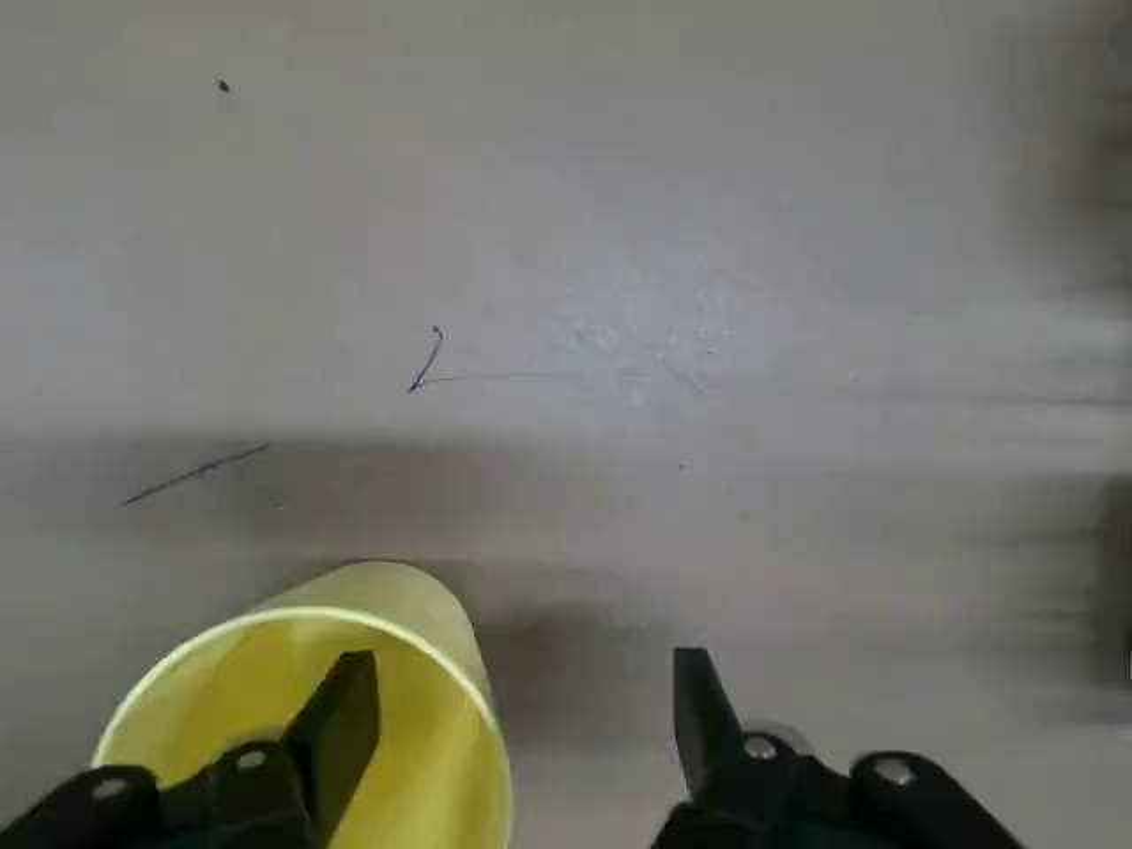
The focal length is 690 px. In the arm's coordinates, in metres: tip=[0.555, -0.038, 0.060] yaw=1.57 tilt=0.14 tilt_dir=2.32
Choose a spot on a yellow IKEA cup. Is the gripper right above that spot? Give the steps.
Yellow IKEA cup: pixel (434, 791)
Going straight down, the gripper lands at: (522, 603)
Gap right in the picture: about -0.024 m
Gap up in the picture: about -0.036 m
Picture right, in the arm's axes = (cos(yaw), sin(yaw)) = (cos(1.57), sin(1.57)) = (0.001, 1.000)
Picture up, in the arm's axes = (-sin(yaw), cos(yaw)) = (-1.000, 0.001)
Move = gap right * picture right + gap up * picture up = -0.024 * (0.001, 1.000) + (-0.036) * (-1.000, 0.001) = (0.036, -0.024) m
Target = tip + move = (0.555, -0.038) + (0.036, -0.024) = (0.591, -0.062) m
Distance to move = sqrt(0.036^2 + (-0.024)^2) = 0.043 m
Lined up (within 0.02 m)? 0.043 >= 0.02, so no
